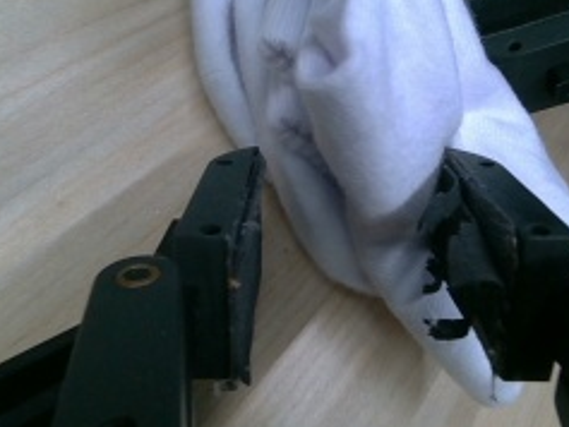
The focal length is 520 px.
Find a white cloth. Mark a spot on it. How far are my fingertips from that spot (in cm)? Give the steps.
Where the fingertips would meet: pixel (348, 200), depth ≈ 11.4 cm
White cloth: pixel (351, 82), depth ≈ 7.7 cm
Ahead = object depth - fingertip depth = 7.7 - 11.4 = -3.7 cm
Right of the fingertips ≈ -0.3 cm
Down from the fingertips ≈ -2.0 cm
Total distance = √(ahead² + right² + down²) = √((-3.7)² + (-0.3)² + (-2.0)²) = 4.2 cm
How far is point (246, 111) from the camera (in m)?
0.11
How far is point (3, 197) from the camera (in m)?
0.09
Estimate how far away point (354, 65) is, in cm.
7.6
